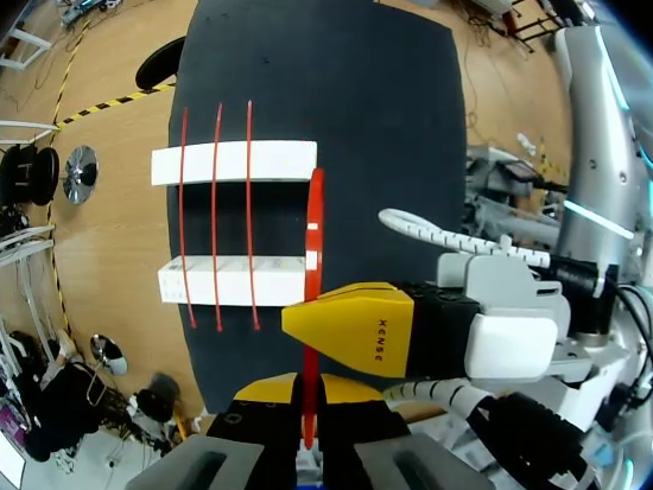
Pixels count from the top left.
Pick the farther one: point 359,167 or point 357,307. point 359,167
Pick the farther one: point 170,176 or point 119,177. point 119,177
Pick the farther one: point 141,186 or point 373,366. point 141,186
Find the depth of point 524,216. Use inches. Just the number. 41.5
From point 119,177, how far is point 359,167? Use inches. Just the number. 54.2
